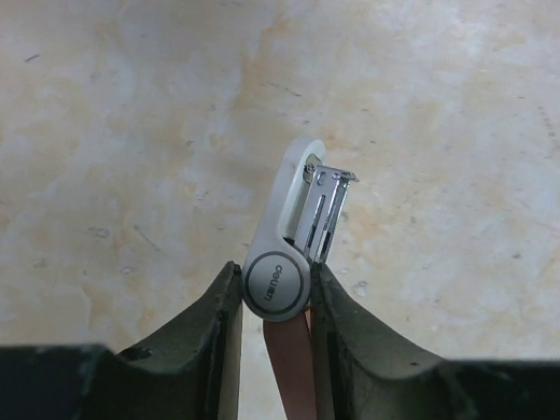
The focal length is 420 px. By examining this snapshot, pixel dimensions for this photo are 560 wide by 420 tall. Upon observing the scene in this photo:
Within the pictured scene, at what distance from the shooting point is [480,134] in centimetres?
22.0

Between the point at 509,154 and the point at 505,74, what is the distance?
41 millimetres

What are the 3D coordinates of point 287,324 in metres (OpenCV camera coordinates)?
(0.002, 0.038, 0.137)

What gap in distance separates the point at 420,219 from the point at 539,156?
0.231 feet

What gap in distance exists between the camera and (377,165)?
221mm

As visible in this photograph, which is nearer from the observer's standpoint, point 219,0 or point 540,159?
point 219,0

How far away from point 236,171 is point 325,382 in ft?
0.47

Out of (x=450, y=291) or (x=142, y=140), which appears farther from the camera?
(x=450, y=291)

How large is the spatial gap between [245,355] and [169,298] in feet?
0.18

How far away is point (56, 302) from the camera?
0.23 metres

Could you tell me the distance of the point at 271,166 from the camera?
21.9cm

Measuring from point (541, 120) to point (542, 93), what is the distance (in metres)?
0.01

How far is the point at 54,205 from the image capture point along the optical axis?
0.22 meters

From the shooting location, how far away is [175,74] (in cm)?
20.8

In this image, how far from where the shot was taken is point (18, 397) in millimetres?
32

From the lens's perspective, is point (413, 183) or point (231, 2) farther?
point (413, 183)

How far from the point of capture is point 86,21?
20.1 cm

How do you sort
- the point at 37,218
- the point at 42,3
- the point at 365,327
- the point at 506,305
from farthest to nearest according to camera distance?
1. the point at 506,305
2. the point at 37,218
3. the point at 42,3
4. the point at 365,327

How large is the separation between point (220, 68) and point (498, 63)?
0.14 metres

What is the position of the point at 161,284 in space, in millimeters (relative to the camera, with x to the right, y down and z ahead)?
(-66, 41, 230)

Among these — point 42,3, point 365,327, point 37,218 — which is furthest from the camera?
point 37,218

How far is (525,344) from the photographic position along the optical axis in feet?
0.81

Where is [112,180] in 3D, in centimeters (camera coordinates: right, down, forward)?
(-8.7, -1.5, 21.7)
